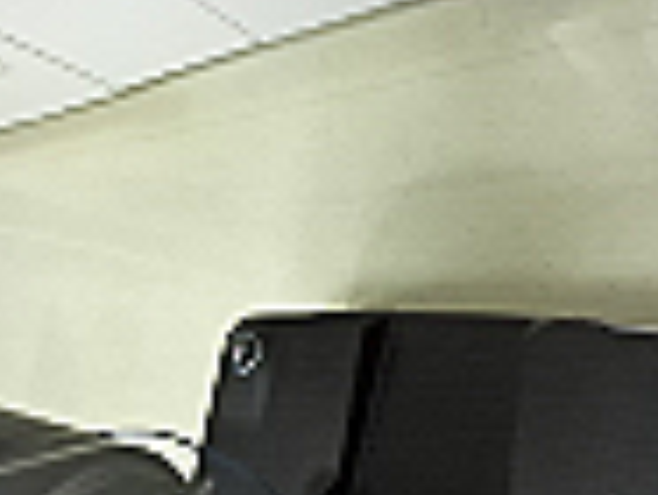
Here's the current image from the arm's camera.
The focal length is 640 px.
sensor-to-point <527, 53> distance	99 centimetres.
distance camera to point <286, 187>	125 centimetres.
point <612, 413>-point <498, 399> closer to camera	Point <612, 413>.
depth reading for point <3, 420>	38 centimetres.
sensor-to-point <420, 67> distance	111 centimetres.
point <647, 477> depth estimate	53 centimetres.
